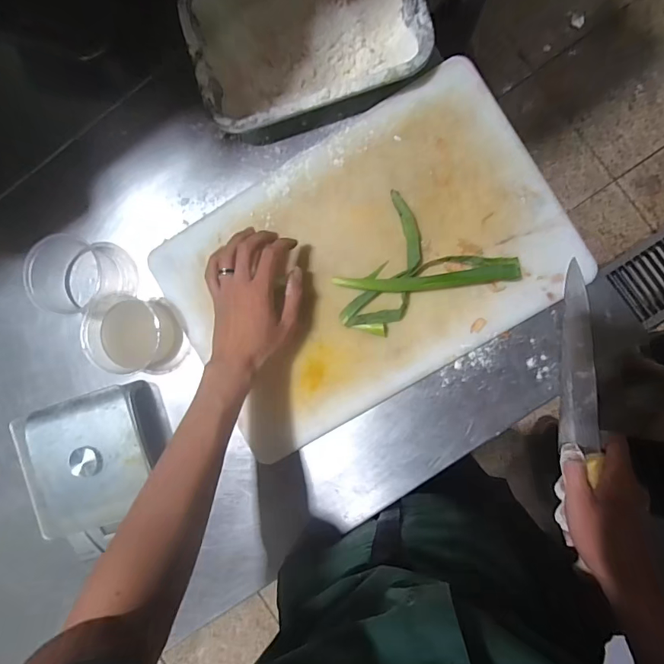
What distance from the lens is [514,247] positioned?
0.48 metres

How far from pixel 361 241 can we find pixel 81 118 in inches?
18.16

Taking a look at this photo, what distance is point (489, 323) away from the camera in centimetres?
48.4

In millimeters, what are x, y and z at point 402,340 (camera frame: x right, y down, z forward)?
(81, 10, 493)

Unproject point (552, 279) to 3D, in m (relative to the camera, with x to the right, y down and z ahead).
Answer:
(0.244, -0.059, 0.475)

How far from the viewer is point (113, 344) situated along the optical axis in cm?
51.1

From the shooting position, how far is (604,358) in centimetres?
141.0

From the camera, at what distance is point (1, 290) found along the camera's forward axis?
0.56 meters

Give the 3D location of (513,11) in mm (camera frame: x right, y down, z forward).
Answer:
(534, -943, 1261)

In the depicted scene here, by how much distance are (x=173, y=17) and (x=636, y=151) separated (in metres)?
1.31

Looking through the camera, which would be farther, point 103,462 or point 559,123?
point 559,123

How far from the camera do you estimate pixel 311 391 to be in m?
0.50

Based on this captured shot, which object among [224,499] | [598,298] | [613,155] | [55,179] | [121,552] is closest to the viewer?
[121,552]

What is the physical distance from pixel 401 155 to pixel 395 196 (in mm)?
48

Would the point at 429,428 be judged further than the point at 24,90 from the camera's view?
No

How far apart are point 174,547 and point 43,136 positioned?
1.927 ft

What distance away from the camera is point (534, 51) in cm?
125.8

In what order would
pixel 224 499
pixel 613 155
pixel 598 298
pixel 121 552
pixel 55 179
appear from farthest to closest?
pixel 613 155 → pixel 55 179 → pixel 224 499 → pixel 598 298 → pixel 121 552

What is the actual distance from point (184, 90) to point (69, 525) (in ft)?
1.77

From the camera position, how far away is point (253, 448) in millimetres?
512

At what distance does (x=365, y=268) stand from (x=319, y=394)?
0.510ft

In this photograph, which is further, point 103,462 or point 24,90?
point 24,90

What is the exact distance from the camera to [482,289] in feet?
1.58
